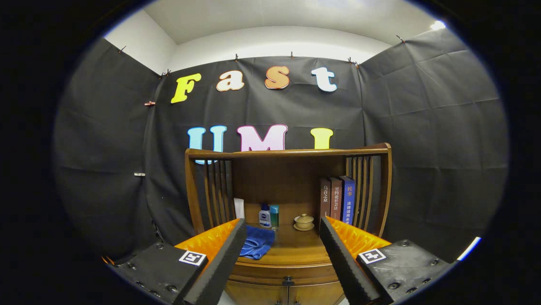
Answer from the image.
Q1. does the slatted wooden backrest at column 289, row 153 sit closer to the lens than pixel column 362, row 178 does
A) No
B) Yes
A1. B

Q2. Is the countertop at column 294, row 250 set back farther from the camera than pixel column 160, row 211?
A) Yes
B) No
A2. B

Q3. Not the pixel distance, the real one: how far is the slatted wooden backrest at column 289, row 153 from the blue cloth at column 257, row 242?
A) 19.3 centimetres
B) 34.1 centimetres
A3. B

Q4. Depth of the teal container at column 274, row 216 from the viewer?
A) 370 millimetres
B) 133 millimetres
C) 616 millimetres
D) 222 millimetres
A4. C

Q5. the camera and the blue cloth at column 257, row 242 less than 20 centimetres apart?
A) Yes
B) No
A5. B

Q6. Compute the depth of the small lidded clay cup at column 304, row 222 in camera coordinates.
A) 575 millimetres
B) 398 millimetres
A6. A

